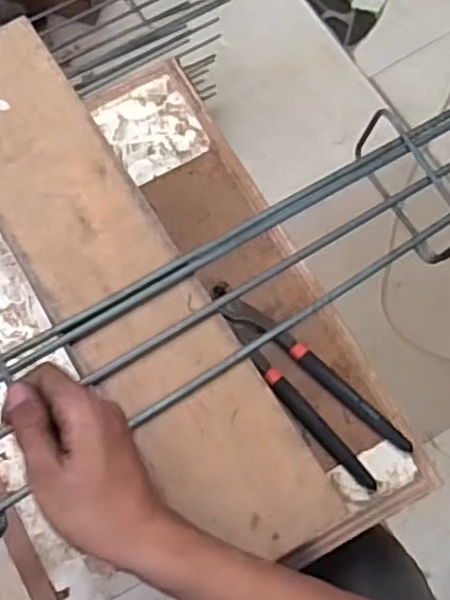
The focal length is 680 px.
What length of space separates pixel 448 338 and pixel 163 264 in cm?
127.9

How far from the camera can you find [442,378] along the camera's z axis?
1615 millimetres

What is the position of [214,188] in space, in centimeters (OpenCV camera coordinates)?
(-1.2, -11.1, 68.4)

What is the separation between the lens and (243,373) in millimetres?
478

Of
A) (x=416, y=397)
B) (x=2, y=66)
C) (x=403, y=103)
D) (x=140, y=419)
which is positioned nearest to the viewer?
(x=140, y=419)

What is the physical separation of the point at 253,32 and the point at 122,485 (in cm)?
173.7

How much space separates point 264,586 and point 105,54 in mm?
1583

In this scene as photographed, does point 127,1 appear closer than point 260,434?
No

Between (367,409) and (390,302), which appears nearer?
(367,409)

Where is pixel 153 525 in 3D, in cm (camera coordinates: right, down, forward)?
(-3.8, 11.9, 35.4)

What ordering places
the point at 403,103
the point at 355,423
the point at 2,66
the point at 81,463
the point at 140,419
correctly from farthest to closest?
the point at 403,103 > the point at 355,423 > the point at 2,66 > the point at 140,419 > the point at 81,463

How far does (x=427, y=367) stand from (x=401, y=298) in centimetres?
16.5

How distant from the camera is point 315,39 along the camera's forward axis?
183.1cm

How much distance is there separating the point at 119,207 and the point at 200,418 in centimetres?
16.6

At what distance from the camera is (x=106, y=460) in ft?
1.165

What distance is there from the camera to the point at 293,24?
72.68 inches

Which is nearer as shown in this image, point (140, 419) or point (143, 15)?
point (140, 419)

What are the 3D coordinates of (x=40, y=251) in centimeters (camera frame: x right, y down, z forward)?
(-13.6, -3.6, 48.7)

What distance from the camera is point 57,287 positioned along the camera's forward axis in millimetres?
480

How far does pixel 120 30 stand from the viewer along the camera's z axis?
1699mm

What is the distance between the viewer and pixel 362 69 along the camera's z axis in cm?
181.5

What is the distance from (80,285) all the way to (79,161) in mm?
99

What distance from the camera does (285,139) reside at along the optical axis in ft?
6.218
